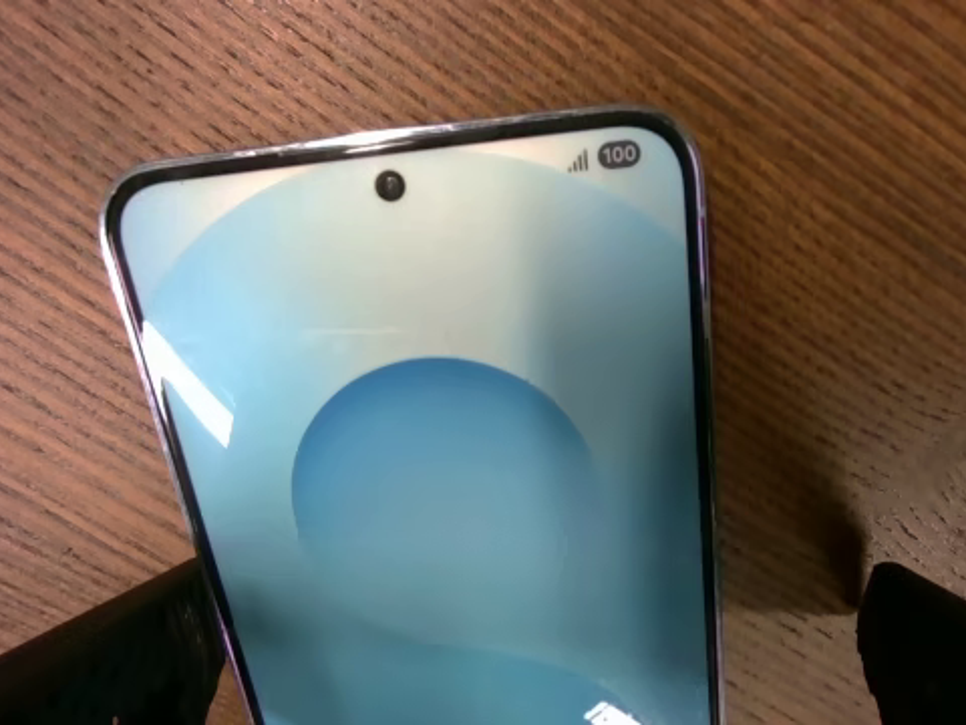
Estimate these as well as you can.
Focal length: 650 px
Left of the end effector or right of it, where's the phone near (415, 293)? Answer: left
Up or down, going by the wrist camera, to point the end effector at the phone? Answer: up
